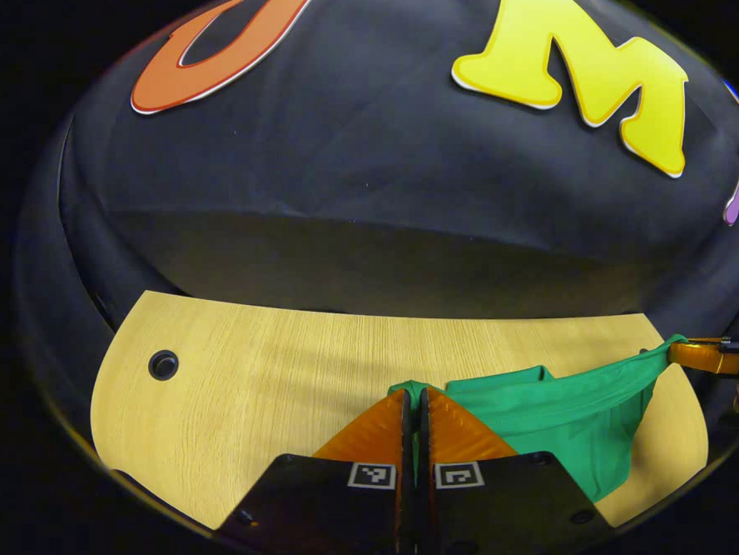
- please estimate depth for point column 503, row 372
- Approximately 30.6 cm.
- What is the depth value of point column 290, row 407?
- It's about 25.9 cm away.
- Between point column 503, row 372 and point column 290, row 407, how far is it?
- My estimate is 27.6 cm.
- Not the pixel distance, the real one: how far is point column 329, row 311 from point column 440, row 374?
- About 18.2 cm apart.
- Please compute the straight-line distance between point column 523, row 345 and point column 559, row 295.
- It comes to 10.8 cm.
- how about point column 559, row 295, is it farther than 20 cm from the camera
Write 1 for yes and 0 for no.
- 1
- Along the viewing direction, how far away is point column 280, row 434?
- About 22.7 cm.
- Distance from camera to point column 440, row 374: does it exceed 39 cm? Write 1 for yes and 0 for no.
- 0
